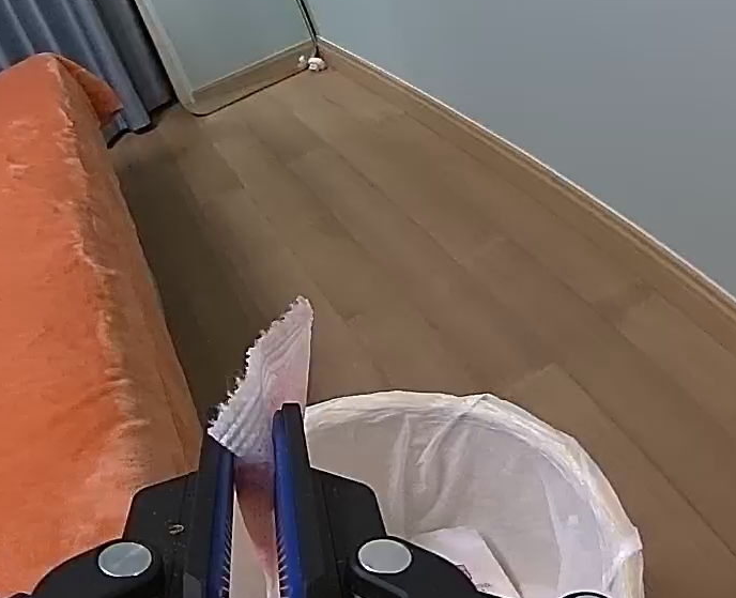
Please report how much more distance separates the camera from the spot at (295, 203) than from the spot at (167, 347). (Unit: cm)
71.9 cm
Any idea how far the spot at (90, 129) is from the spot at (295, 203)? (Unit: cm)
50.9 cm
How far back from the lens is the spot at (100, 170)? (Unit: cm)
102.0 cm
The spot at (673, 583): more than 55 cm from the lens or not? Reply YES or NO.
YES
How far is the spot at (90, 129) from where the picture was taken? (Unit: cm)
117.5 cm
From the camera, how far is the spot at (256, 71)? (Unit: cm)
207.4 cm
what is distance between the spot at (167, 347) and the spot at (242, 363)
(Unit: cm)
38.4 cm
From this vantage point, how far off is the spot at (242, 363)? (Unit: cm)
117.1 cm
